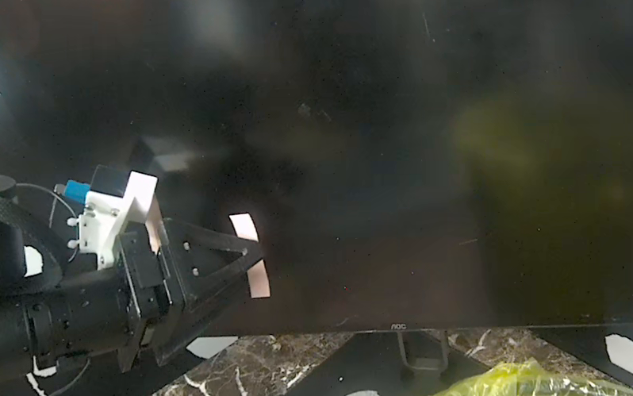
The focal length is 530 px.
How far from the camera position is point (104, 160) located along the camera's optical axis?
1.702 feet

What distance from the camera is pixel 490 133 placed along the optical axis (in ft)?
1.22

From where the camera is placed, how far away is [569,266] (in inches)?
15.58

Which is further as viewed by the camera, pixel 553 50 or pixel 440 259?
pixel 440 259

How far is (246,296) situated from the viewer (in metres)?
0.52

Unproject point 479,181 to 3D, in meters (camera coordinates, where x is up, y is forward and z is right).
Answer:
(0.012, 0.393, 0.126)

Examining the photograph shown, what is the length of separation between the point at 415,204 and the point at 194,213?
198 millimetres

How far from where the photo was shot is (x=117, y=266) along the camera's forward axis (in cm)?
39.6

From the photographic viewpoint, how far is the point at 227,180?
47.6cm

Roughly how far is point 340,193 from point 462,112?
12.1 centimetres

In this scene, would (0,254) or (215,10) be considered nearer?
(0,254)

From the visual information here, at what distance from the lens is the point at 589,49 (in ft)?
1.06

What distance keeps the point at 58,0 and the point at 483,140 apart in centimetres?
34.2

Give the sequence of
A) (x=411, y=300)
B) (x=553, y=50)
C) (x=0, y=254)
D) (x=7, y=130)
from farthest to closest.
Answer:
(x=7, y=130), (x=411, y=300), (x=0, y=254), (x=553, y=50)

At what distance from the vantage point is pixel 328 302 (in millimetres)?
497

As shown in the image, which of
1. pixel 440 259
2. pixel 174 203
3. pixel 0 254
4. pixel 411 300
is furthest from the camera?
pixel 174 203

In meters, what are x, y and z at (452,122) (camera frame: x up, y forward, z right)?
(0.052, 0.381, 0.101)

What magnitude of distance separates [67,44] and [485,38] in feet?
1.09

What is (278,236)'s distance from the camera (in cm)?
48.3

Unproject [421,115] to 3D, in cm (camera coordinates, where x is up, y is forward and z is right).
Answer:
(5.7, 38.8, 7.9)

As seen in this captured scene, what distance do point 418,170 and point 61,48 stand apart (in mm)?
302

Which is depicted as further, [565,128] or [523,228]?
[523,228]

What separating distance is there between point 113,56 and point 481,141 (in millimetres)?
297
